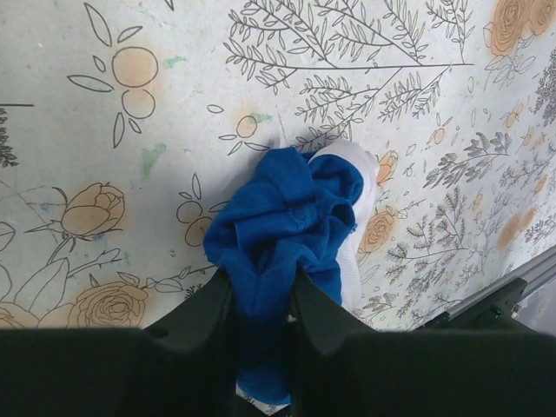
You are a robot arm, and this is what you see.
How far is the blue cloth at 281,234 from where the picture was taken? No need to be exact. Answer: Around 12 cm.
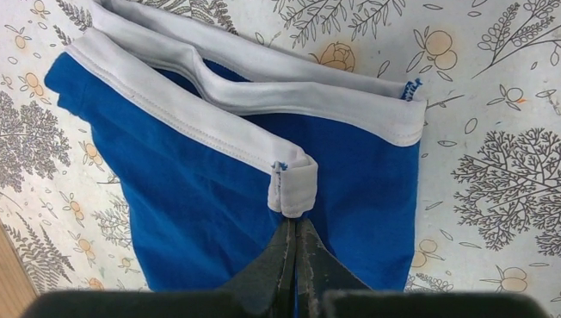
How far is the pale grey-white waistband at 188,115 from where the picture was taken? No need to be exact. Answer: Around 19 cm.
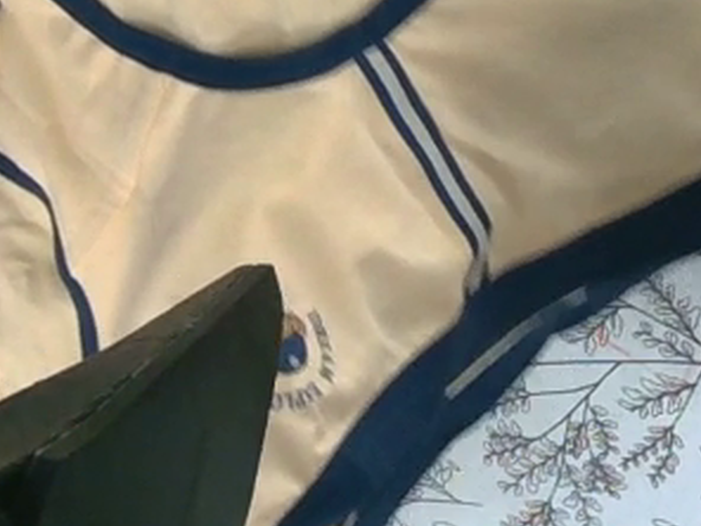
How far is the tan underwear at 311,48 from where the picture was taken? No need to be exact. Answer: Around 24 cm.
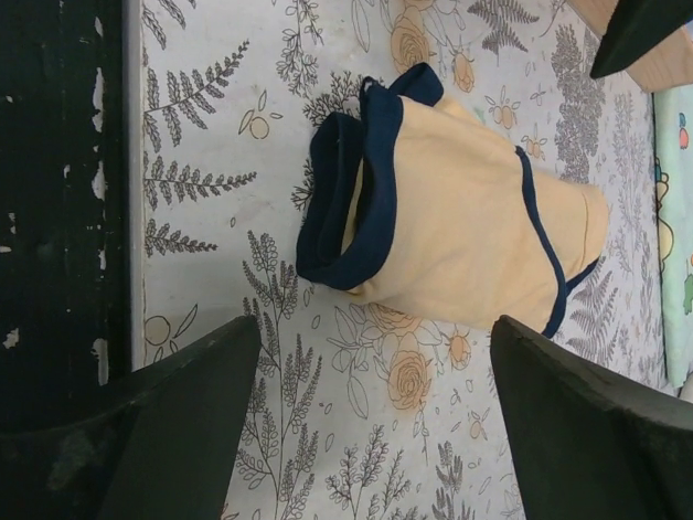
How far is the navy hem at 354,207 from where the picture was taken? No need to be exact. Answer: Around 16 cm.
